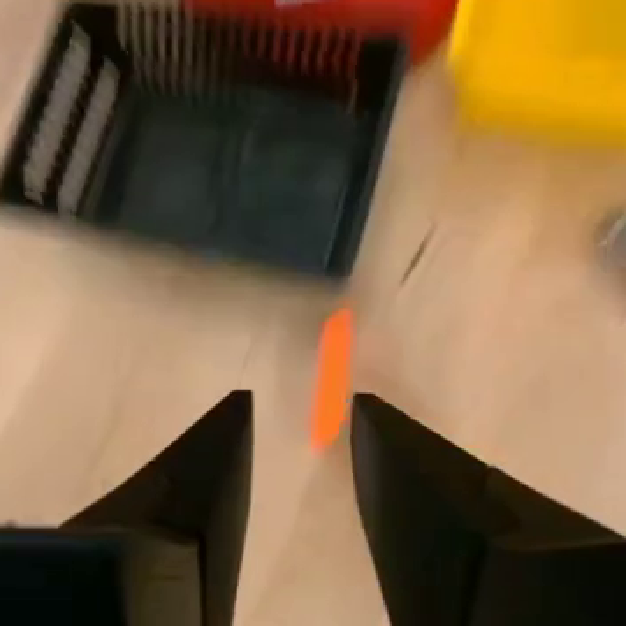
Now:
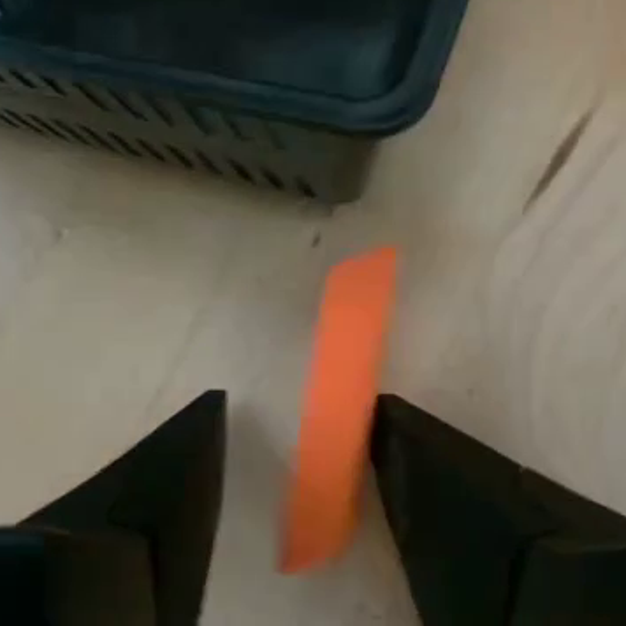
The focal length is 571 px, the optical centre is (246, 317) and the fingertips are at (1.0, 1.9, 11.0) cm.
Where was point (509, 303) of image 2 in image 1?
[400, 329]
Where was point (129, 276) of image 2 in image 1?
[211, 326]
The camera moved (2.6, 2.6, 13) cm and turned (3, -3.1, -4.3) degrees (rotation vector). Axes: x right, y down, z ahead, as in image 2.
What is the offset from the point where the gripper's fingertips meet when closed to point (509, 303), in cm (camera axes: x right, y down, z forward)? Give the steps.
In image 1: (400, 329)
Lens distortion: small
Corrected for the turn = (400, 329) rotated by (-3, 3.1, 4.3) degrees = (432, 372)
Disparity in x = 432 - 509 = -77 px
Pixels from centre = 432 - 246 = 186 px
Depth = (focal length * move right - pixels from centre * move ahead) / disparity = (571 * 2.6 - 186 * 13) / (-77) = (1484.6 - 2418) / (-77) = -933.4 / (-77) = 12.1 cm
Right of the camera = (x - centre x) * depth / focal length = (509 - 246) * 12.1 / 571 = 5.6 cm
Down from the camera = (y - centre y) * depth / focal length = (303 - 317) * 12.1 / 571 = -0.3 cm
Offset = (right, down, depth) - fingertips = (5.6, -0.3, 12.1) - (1.0, 1.9, 11.0) = (4.6, -2.2, 1.1) cm
Would closing now pinch that exact spot? no
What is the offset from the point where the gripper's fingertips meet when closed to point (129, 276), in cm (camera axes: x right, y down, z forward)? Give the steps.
In image 1: (211, 326)
Lens distortion: small
Corrected for the turn = (211, 326) rotated by (-3, 3.1, 4.3) degrees = (240, 354)
Disparity in x = 240 - 129 = 111 px
Pixels from centre = 240 - 246 = -6 px
Depth = (focal length * move right - pixels from centre * move ahead) / disparity = (571 * 2.6 - (-6) * 13) / 111 = (1484.6 - (-78)) / 111 = 1562.6 / 111 = 14.1 cm
Right of the camera = (x - centre x) * depth / focal length = (129 - 246) * 14.1 / 571 = -2.9 cm
Down from the camera = (y - centre y) * depth / focal length = (276 - 317) * 14.1 / 571 = -1.0 cm
Offset = (right, down, depth) - fingertips = (-2.9, -1.0, 14.1) - (1.0, 1.9, 11.0) = (-3.9, -2.9, 3.1) cm
Would closing now pinch that exact spot? no
